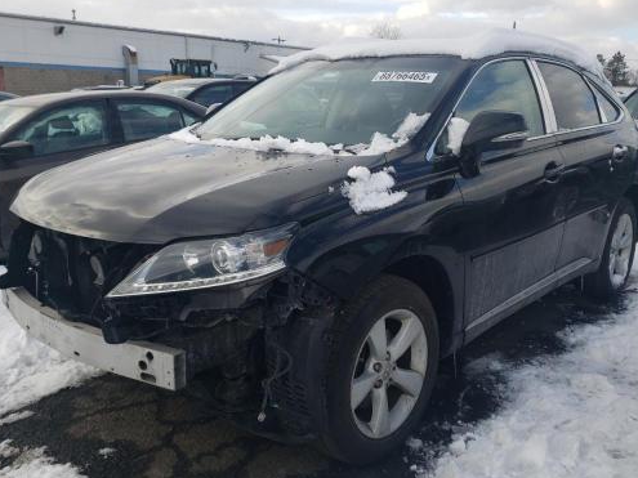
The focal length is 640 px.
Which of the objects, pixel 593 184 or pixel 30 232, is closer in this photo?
pixel 30 232

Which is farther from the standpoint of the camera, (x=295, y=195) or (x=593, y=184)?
(x=593, y=184)

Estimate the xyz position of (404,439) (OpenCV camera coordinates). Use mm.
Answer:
(391, 923, 2945)

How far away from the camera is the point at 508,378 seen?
366cm

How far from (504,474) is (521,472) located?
78 millimetres

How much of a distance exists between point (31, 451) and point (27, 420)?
29 centimetres

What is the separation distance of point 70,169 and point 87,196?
0.57 m

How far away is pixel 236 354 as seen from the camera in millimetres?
2460

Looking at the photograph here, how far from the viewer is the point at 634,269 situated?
230 inches

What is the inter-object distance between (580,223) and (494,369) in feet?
3.94

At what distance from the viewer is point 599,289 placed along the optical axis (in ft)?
16.0

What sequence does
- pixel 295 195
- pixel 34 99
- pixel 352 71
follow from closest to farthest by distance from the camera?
pixel 295 195 → pixel 352 71 → pixel 34 99

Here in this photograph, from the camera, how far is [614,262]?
4.94 m

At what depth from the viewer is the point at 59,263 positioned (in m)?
2.76

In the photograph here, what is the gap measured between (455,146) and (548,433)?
1.43m

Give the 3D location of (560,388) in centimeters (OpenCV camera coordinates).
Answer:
(131, 81, 350)

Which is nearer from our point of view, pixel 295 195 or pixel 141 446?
pixel 295 195

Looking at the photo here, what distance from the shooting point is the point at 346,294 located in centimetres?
250

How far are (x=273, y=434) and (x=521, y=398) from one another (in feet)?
4.90

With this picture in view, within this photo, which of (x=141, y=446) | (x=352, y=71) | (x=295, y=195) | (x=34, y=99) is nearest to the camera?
(x=295, y=195)

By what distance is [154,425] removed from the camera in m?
3.13

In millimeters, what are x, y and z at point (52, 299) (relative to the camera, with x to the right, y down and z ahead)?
(-1181, 268, 2833)

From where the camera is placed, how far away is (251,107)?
3994mm
